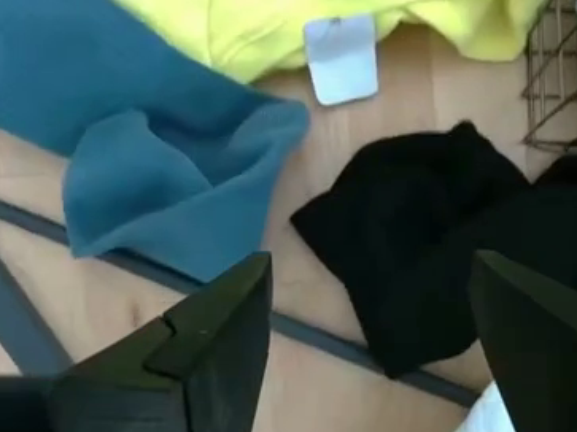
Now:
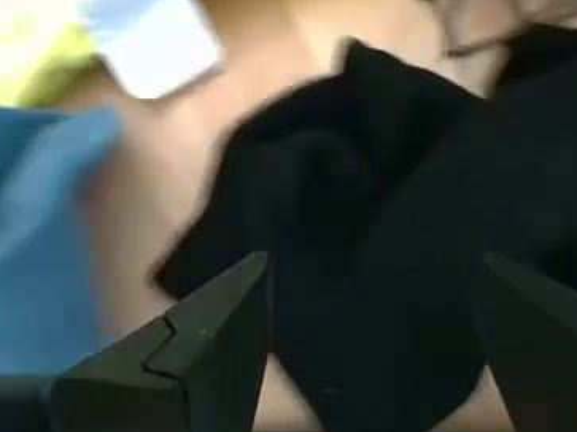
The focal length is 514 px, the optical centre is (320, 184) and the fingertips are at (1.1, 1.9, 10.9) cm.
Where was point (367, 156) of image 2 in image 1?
[452, 198]
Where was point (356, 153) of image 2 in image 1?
[446, 193]
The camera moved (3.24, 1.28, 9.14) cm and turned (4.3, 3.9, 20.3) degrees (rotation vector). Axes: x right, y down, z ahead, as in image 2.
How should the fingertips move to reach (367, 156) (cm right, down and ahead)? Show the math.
In image 1: (452, 198)
Lens distortion: small
Corrected for the turn = (452, 198) rotated by (-4.3, -3.9, -20.3) degrees = (420, 195)
Shift in x = 420 - 367 = 53 px
Pixels from centre = 420 - 320 = 100 px
Depth = (focal length * move right - pixels from centre * move ahead) / shift = (514 * 3.24 - 100 * 9.14) / 53 = (1665.36 - 914) / 53 = 751.36 / 53 = 14.2 cm
Right of the camera = (x - centre x) * depth / focal length = (367 - 320) * 14.2 / 514 = 1.3 cm
Down from the camera = (y - centre y) * depth / focal length = (156 - 184) * 14.2 / 514 = -0.8 cm
From the fingertips = (right, down, depth) - fingertips = (1.3, -0.8, 14.2) - (1.1, 1.9, 10.9) = (0.2, -2.7, 3.3) cm
Between the fingers? no
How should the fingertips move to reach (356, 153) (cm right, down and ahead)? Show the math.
In image 1: (446, 193)
Lens distortion: small
Corrected for the turn = (446, 193) rotated by (-4.3, -3.9, -20.3) degrees = (412, 193)
Shift in x = 412 - 356 = 56 px
Pixels from centre = 412 - 320 = 92 px
Depth = (focal length * move right - pixels from centre * move ahead) / shift = (514 * 3.24 - 92 * 9.14) / 56 = (1665.36 - 840.88) / 56 = 824.48 / 56 = 14.7 cm
Right of the camera = (x - centre x) * depth / focal length = (356 - 320) * 14.7 / 514 = 1.0 cm
Down from the camera = (y - centre y) * depth / focal length = (153 - 184) * 14.7 / 514 = -0.9 cm
From the fingertips = (right, down, depth) - fingertips = (1.0, -0.9, 14.7) - (1.1, 1.9, 10.9) = (-0.1, -2.8, 3.8) cm
Between the fingers? no
